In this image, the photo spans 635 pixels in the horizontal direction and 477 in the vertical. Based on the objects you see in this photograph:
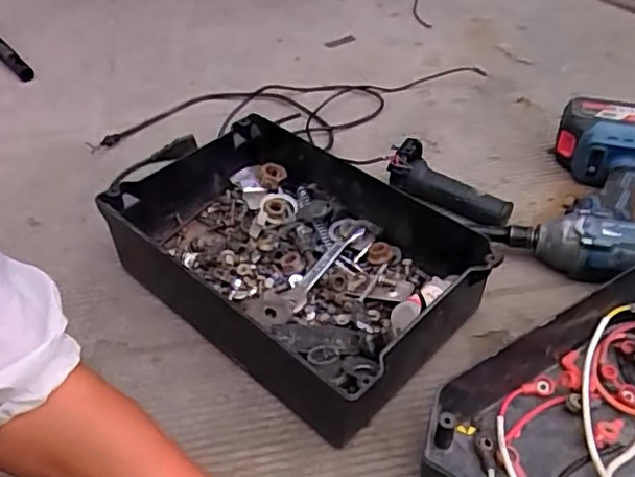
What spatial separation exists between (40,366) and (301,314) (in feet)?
0.98

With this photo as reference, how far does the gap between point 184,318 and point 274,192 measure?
0.566 ft

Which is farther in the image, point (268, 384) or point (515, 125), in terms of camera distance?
point (515, 125)

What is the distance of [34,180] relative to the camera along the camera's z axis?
2.574ft

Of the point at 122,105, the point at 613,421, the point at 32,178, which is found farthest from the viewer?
the point at 122,105

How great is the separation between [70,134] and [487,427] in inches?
25.56

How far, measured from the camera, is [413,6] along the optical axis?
3.514 ft

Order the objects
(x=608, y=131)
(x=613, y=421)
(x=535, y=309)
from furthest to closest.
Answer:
1. (x=608, y=131)
2. (x=535, y=309)
3. (x=613, y=421)

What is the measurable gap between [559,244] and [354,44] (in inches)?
20.18

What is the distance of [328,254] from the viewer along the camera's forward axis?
2.027 ft

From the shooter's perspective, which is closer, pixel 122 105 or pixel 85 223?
pixel 85 223

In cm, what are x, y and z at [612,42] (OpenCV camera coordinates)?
(49.6, -32.9, 104.0)

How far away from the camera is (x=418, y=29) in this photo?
1.04m

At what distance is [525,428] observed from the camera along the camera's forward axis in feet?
1.66

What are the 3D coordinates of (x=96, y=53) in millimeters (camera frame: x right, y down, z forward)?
(-349, -291, 992)

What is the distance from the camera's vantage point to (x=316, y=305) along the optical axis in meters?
0.59

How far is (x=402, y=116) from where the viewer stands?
824mm

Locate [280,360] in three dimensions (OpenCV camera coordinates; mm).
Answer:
(-29, 95, 487)

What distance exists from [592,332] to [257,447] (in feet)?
1.02

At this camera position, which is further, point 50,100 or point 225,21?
point 225,21

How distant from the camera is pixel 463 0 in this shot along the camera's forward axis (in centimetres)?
113.8

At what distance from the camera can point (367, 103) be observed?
839 millimetres

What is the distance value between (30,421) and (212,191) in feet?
1.34
